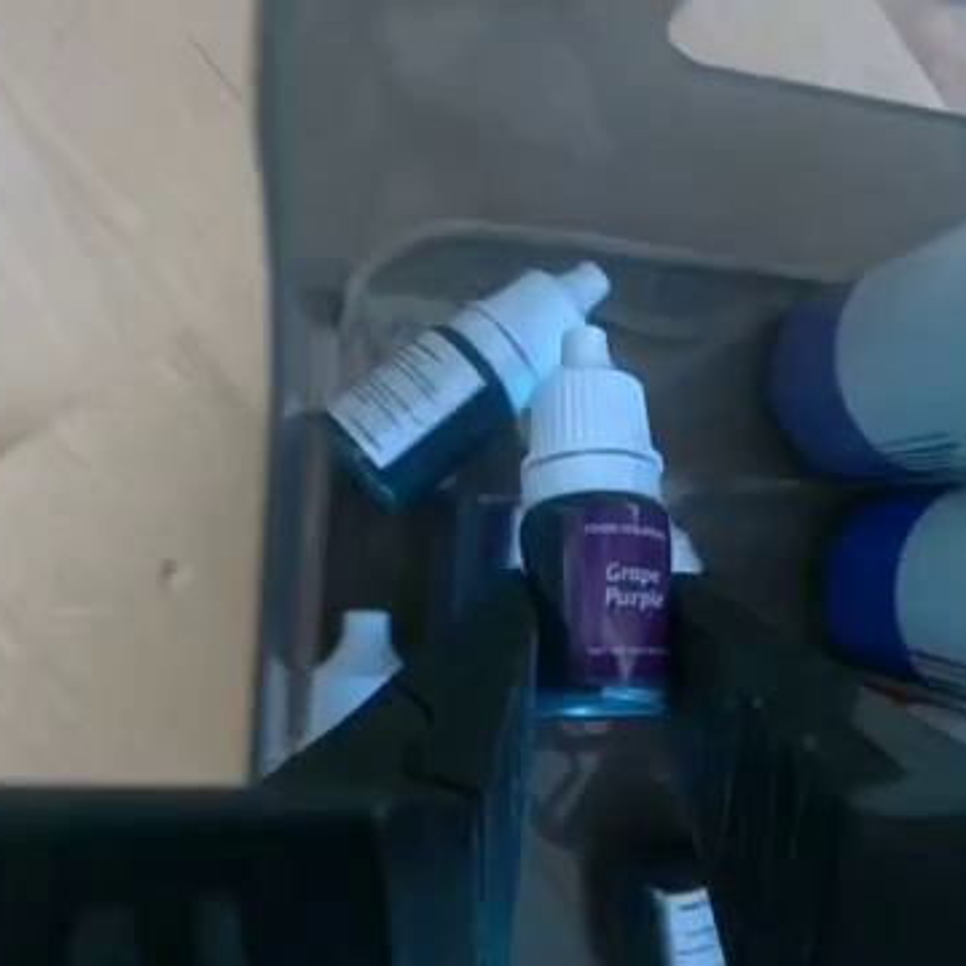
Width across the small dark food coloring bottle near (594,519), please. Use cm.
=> Probably around 1.7 centimetres.
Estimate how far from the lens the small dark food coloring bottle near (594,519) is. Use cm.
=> Its depth is about 9.5 centimetres.
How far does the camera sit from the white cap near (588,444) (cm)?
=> Roughly 10.0 centimetres.
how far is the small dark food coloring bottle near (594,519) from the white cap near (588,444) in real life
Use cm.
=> My estimate is 1.0 centimetres.
